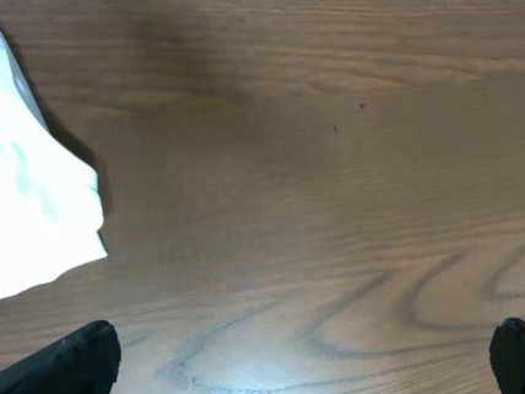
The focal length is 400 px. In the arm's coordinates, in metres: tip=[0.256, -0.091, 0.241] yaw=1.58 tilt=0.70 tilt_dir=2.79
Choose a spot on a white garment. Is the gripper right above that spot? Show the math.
White garment: at (7, 210)
Going straight down, the gripper lands at: (218, 293)
Offset right in the picture ≈ -0.142 m
Offset up in the picture ≈ 0.054 m
Picture right, in the arm's axes = (cos(yaw), sin(yaw)) = (cos(1.58), sin(1.58)) = (-0.009, 1.000)
Picture up, in the arm's axes = (-sin(yaw), cos(yaw)) = (-1.000, -0.009)
Move = offset right · picture right + offset up · picture up = -0.142 · (-0.009, 1.000) + 0.054 · (-1.000, -0.009) = (-0.053, -0.142) m
Goal = tip + move = (0.256, -0.091) + (-0.053, -0.142) = (0.203, -0.233) m
Length of the move = √((-0.053)² + (-0.142)²) = 0.152 m
Lined up (within 0.02 m)? 0.152 ≥ 0.02, so no
